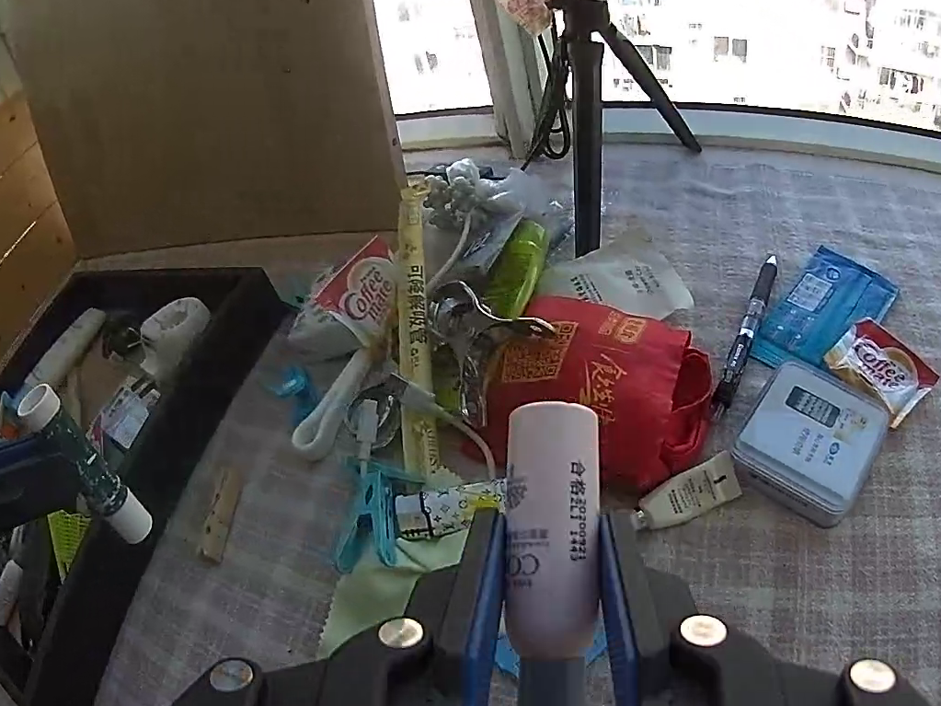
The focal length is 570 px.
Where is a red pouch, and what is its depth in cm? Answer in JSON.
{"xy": [603, 380], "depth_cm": 26.8}
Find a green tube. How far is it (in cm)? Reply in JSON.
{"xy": [86, 462], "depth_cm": 13.8}
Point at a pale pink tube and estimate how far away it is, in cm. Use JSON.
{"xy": [549, 462], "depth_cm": 11.6}
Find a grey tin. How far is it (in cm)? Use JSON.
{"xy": [808, 445], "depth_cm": 25.0}
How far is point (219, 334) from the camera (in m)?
0.337
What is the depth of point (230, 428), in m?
0.339
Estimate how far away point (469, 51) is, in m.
0.471
